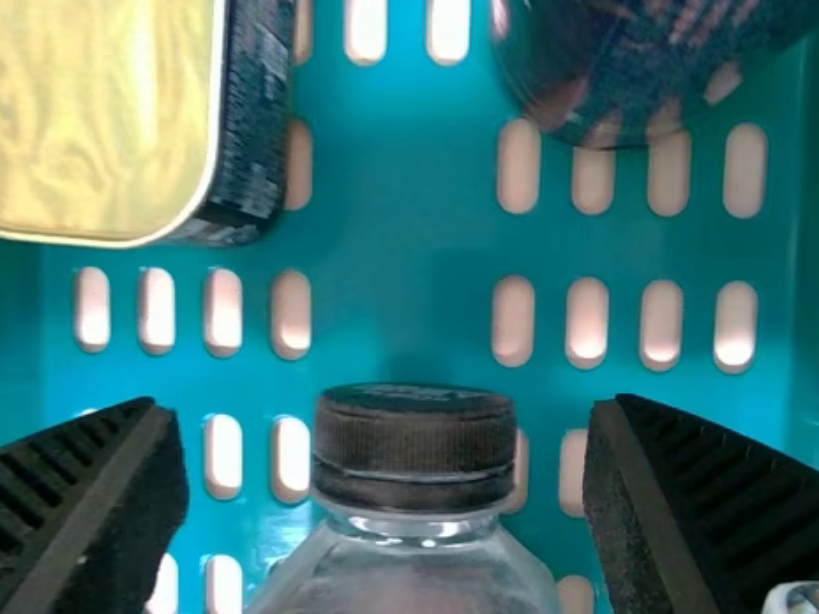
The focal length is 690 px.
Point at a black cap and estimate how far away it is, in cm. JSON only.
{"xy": [399, 445], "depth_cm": 11.8}
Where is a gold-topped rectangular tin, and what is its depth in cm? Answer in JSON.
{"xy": [73, 69], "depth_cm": 12.5}
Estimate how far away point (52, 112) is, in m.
0.126
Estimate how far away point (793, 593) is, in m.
0.067
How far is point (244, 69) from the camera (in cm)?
13.3
